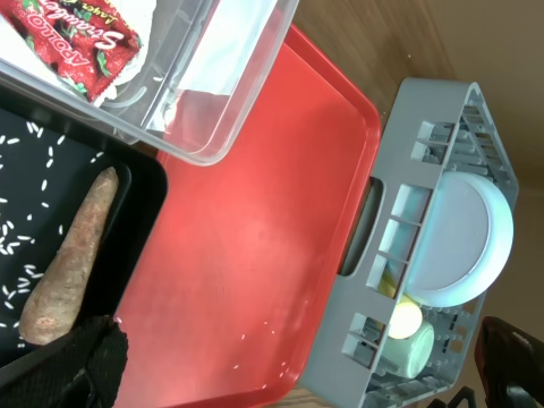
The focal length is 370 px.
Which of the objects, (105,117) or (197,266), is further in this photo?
(197,266)

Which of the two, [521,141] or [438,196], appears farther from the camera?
[521,141]

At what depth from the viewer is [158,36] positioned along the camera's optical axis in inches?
11.01

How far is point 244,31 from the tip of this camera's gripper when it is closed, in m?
0.216

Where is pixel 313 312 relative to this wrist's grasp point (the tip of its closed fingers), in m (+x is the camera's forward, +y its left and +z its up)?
(0.400, -0.050, -0.113)

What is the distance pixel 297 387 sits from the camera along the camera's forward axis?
52.2cm

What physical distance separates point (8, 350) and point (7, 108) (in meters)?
0.163

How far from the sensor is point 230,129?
0.226 m

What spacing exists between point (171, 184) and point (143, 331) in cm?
13.2

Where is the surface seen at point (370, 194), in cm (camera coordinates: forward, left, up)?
(51.2, -13.9, 1.4)

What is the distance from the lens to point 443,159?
0.467 metres

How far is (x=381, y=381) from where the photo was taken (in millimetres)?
597

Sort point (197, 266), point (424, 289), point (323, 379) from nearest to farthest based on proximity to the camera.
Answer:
point (197, 266), point (424, 289), point (323, 379)

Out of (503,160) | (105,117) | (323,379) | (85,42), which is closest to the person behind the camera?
(105,117)

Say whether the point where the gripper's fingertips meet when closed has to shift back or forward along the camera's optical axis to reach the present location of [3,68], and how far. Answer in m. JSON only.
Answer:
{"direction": "forward", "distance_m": 0.108}

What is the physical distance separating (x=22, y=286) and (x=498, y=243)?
437mm

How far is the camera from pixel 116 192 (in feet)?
0.941

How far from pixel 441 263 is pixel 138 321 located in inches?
13.28

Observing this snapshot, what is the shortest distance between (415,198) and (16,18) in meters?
0.434

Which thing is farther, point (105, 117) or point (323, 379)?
point (323, 379)

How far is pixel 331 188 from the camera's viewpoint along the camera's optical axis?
18.59 inches

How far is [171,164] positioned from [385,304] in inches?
12.57

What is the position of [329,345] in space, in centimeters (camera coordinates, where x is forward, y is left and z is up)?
(49.5, -7.9, -19.2)

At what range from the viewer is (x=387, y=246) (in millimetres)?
490

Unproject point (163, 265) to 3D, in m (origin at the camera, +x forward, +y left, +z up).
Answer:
(0.331, 0.094, -0.054)

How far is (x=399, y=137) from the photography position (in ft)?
1.672

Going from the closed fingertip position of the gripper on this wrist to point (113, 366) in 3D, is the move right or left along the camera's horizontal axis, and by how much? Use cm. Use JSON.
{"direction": "left", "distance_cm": 4.6}
